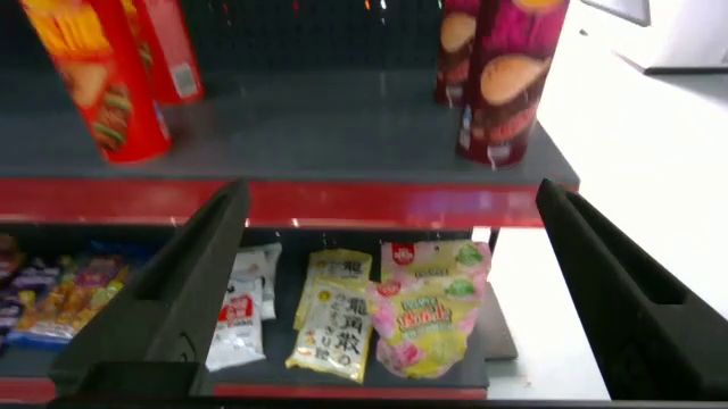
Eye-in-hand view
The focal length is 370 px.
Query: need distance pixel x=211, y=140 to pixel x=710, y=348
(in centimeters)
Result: 41 cm
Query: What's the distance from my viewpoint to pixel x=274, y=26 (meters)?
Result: 0.55 m
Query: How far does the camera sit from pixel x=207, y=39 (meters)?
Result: 0.57 m
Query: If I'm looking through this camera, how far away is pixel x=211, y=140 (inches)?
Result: 16 in
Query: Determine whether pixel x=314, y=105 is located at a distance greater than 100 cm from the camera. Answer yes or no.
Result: No
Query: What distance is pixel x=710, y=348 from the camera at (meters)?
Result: 0.07 m
